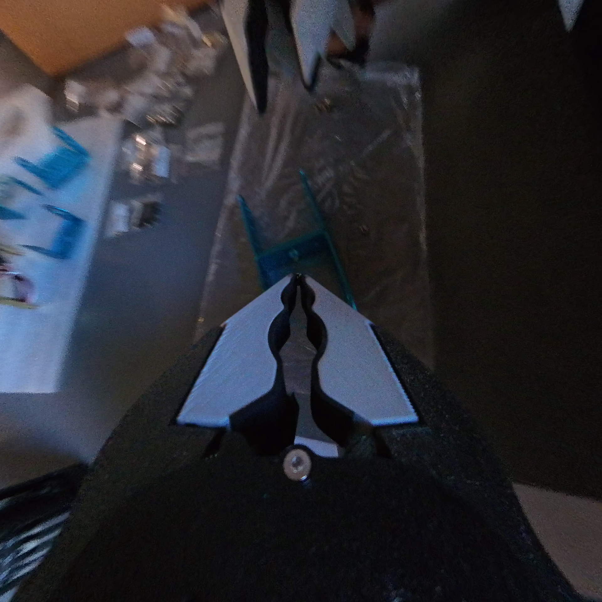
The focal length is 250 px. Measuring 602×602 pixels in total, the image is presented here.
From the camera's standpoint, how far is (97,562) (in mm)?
40

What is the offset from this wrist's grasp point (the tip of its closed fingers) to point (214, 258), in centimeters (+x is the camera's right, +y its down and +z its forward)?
(-7.7, -2.3, 7.1)

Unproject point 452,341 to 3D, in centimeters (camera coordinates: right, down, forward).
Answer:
(10.2, 2.7, 17.0)

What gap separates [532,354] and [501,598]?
0.17 metres

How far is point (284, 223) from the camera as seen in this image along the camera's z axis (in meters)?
0.22

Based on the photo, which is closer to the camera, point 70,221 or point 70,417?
point 70,417

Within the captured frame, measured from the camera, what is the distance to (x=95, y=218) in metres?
0.26

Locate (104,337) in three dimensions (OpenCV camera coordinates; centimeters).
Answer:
(-17.3, 3.2, 22.3)

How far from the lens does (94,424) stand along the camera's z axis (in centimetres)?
20.2

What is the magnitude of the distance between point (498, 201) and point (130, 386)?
1.058 feet

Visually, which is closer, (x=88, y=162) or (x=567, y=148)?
(x=567, y=148)

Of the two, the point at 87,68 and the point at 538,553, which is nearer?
the point at 538,553

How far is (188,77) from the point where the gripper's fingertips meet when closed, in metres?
0.31

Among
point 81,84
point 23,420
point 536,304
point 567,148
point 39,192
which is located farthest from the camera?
point 81,84

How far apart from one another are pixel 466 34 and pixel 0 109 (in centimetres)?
54.6

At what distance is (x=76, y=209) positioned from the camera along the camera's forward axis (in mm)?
269

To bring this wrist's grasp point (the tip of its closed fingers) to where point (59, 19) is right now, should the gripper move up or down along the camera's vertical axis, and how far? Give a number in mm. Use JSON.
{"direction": "up", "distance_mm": 328}

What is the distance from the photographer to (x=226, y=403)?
0.07 meters

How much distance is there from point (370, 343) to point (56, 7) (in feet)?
1.72

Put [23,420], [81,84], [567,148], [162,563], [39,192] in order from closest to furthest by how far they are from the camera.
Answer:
[162,563], [567,148], [23,420], [39,192], [81,84]

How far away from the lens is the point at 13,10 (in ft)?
0.96

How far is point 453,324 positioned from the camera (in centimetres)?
17.3

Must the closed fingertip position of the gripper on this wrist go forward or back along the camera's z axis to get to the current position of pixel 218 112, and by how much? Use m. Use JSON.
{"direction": "forward", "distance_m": 0.118}

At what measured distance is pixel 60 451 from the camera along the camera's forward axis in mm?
201

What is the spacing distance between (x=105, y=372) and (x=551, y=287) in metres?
0.34

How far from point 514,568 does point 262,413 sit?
0.05 meters

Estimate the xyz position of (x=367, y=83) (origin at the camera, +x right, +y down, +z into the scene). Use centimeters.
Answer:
(6.5, -21.0, 24.4)
